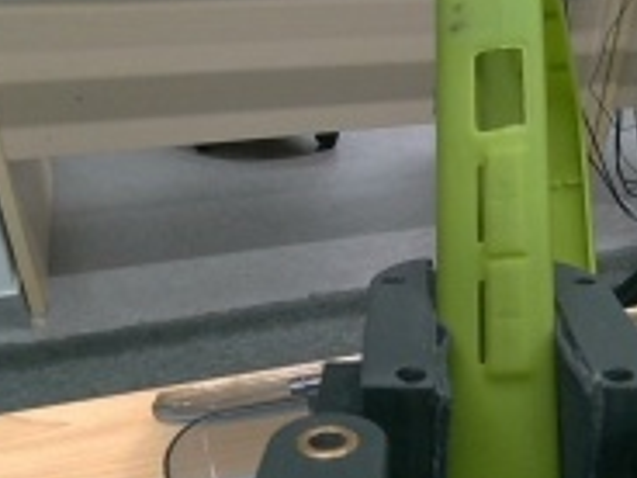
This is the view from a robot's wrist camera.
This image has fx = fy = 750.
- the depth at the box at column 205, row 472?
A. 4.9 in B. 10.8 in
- B.
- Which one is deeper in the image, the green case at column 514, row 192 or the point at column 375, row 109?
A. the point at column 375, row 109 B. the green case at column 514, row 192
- A.
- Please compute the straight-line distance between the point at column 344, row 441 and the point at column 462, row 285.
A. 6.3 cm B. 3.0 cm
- B.
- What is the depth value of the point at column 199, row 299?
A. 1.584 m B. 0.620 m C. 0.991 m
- A.
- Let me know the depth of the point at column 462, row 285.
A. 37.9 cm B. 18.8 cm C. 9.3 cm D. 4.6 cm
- C.
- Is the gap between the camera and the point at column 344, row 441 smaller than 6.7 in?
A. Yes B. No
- A.
